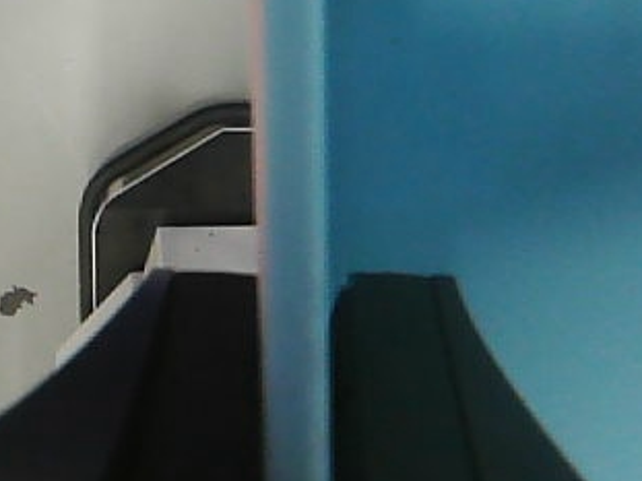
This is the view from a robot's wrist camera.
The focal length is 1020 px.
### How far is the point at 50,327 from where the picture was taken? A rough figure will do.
approx. 47 in

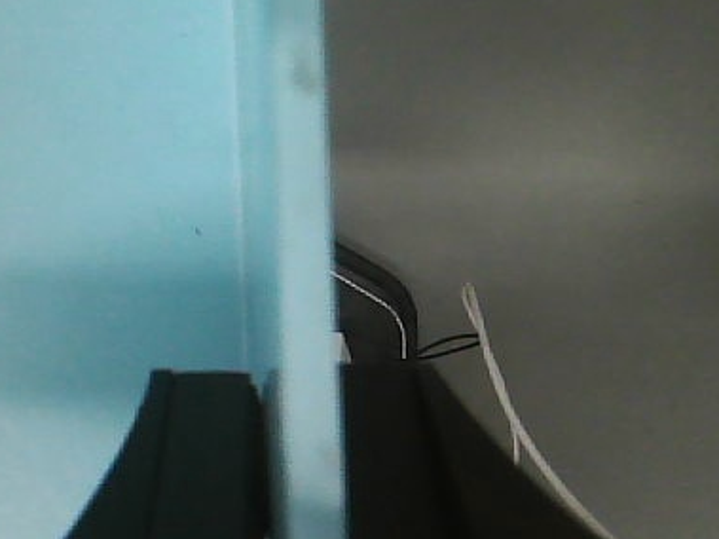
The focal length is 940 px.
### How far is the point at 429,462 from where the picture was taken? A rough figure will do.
approx. 4 in

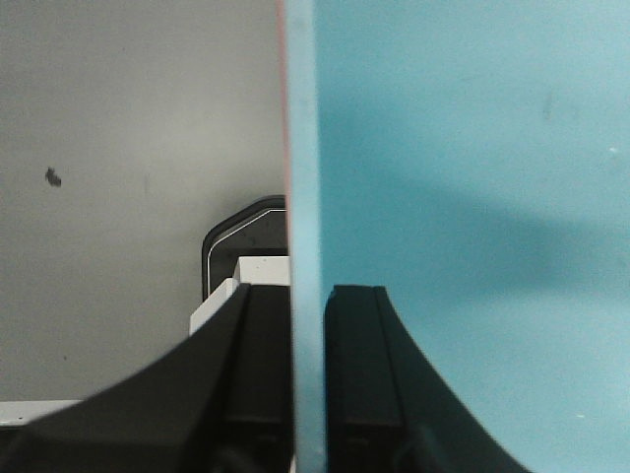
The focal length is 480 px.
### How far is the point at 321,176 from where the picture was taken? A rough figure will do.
approx. 7 in

